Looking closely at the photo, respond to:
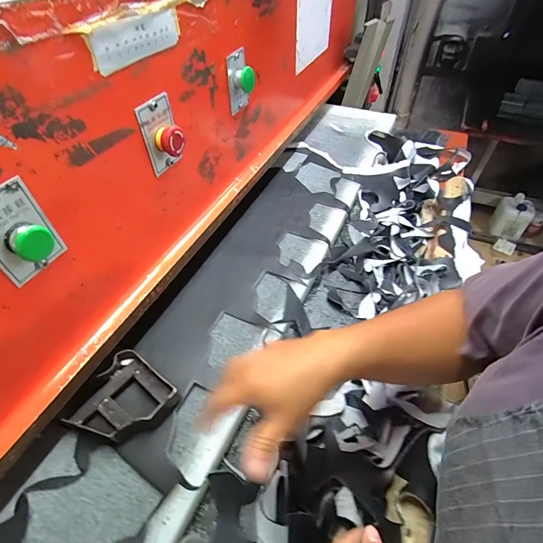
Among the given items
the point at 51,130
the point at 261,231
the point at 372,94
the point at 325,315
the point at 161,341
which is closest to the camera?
the point at 51,130

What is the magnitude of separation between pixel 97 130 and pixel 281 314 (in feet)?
1.133

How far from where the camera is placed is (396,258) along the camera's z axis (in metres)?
0.604

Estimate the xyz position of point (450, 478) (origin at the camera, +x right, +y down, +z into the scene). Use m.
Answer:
(0.134, 0.154, 0.244)

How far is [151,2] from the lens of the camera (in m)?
0.356

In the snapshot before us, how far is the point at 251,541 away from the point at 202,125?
1.793ft

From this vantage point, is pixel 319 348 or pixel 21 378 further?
pixel 21 378

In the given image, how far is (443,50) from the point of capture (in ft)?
5.490

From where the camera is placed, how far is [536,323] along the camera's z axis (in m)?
0.254

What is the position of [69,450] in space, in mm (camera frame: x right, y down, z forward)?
(-245, 217, 397)

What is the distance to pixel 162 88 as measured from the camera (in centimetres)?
41.3

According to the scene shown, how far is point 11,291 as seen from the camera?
12.47 inches

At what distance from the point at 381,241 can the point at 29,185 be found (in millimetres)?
564

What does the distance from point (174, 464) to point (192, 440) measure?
1.25 inches

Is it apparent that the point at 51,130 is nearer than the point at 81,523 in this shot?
Yes

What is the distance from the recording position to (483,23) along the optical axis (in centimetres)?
148.0

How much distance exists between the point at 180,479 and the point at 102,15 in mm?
487

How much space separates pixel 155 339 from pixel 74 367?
133mm

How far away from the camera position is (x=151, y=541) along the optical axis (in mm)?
342

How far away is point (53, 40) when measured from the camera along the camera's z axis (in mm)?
283

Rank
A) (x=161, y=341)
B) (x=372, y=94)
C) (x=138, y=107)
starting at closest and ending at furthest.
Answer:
(x=138, y=107) → (x=161, y=341) → (x=372, y=94)

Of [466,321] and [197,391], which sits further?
[197,391]

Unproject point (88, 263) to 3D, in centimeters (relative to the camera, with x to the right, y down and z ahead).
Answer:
(-21.9, -1.0, 39.1)
